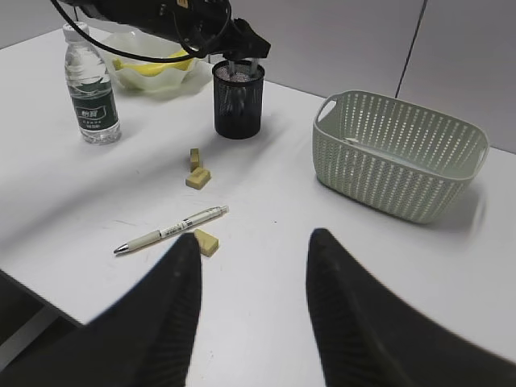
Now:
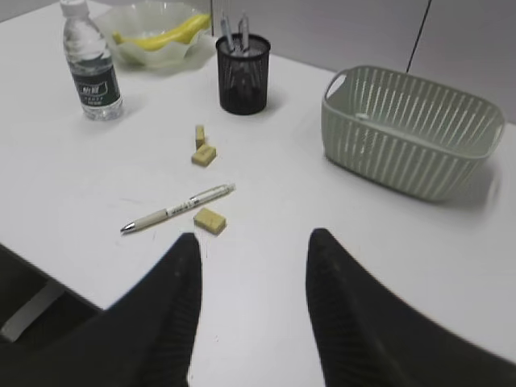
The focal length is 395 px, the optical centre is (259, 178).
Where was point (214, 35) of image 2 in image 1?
[210, 62]
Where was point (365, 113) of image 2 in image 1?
[355, 137]
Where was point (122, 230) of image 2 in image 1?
[115, 252]
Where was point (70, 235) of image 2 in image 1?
[65, 255]
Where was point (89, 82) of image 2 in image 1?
[88, 106]
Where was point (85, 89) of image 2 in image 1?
[83, 112]
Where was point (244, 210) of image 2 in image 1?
[237, 231]
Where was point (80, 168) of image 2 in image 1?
[76, 190]
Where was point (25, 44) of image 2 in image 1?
[26, 70]
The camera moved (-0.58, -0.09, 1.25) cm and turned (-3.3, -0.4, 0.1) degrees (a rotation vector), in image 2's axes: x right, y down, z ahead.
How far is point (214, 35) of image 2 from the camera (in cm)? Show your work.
In image 1: (210, 62)
Lens distortion: small
With the camera's turn undone = (210, 62) rotated by (3.3, 0.4, -0.1) degrees = (212, 37)
Parallax in x = 212 - 214 = -2 px, too small to triangulate
Estimated depth ≈ 82.8 cm
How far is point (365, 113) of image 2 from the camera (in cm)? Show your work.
In image 1: (355, 137)
Lens distortion: small
With the camera's turn undone = (355, 137) rotated by (3.3, 0.4, -0.1) degrees = (359, 114)
Parallax in x = 359 - 365 = -6 px, too small to triangulate
Estimated depth ≈ 60.4 cm
